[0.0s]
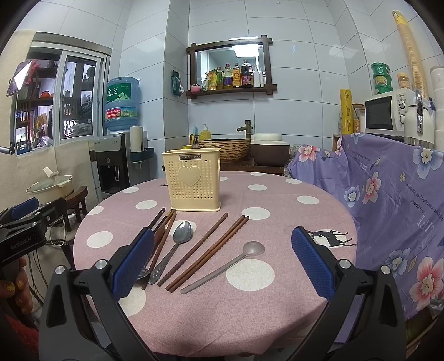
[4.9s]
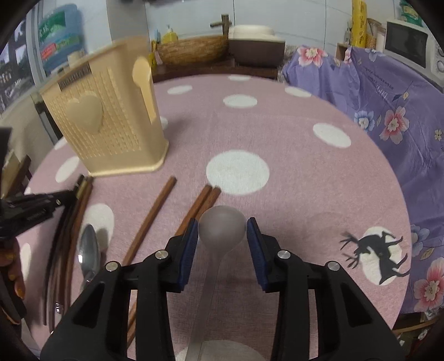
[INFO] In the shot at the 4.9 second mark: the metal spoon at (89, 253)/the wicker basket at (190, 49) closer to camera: The metal spoon.
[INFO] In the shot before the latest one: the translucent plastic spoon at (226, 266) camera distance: 0.24 meters.
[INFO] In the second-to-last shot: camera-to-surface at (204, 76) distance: 1.34 meters.
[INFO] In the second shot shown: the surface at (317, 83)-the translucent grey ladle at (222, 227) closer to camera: The translucent grey ladle at (222, 227).
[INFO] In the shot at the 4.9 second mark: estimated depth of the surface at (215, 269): 0.12 meters.
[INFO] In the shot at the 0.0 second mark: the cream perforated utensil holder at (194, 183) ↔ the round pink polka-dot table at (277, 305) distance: 0.32 meters.
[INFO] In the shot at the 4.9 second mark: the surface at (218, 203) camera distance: 0.16 meters.
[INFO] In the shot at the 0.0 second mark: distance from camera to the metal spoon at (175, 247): 0.28 meters.
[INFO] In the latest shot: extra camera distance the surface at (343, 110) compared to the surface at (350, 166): 0.33 meters.
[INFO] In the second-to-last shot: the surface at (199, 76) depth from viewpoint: 1.35 meters.
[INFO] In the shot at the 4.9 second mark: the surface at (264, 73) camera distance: 0.58 meters.
